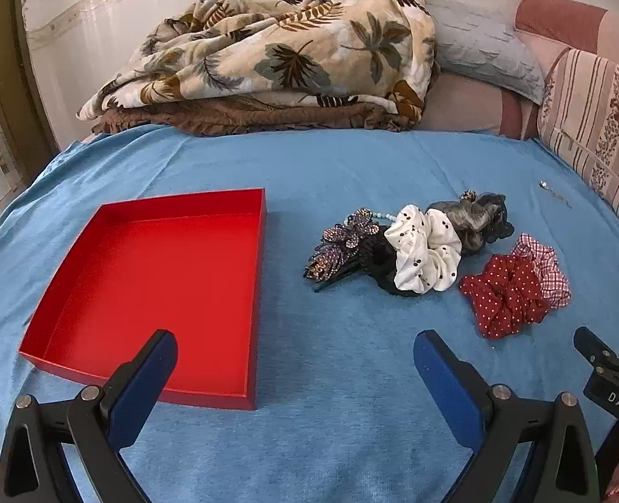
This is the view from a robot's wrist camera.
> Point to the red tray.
(153, 291)
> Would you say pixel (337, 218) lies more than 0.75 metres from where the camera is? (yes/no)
No
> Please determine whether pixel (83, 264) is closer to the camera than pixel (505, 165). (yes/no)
Yes
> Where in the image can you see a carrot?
I can't see the carrot here.
